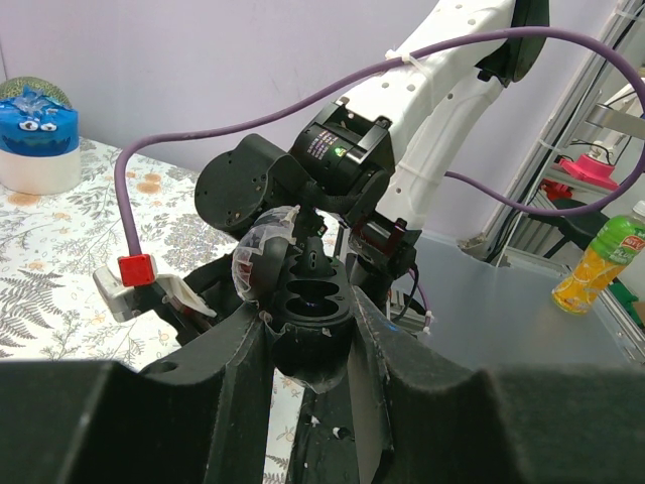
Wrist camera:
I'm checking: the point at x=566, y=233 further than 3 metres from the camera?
no
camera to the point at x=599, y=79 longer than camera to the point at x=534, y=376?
yes
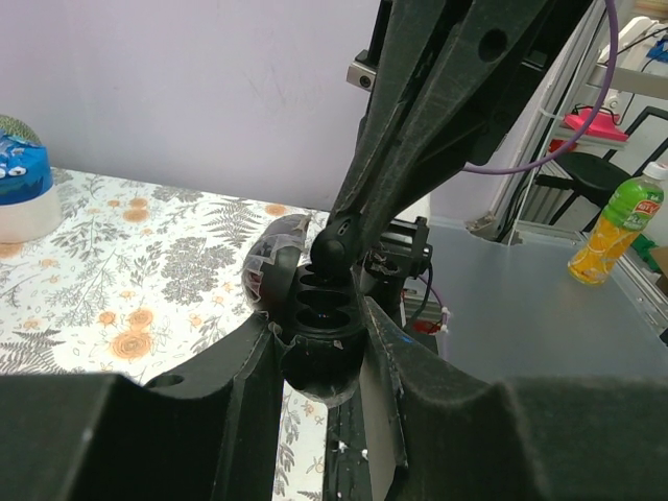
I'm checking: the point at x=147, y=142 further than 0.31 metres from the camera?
yes
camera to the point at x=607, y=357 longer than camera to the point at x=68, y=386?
yes
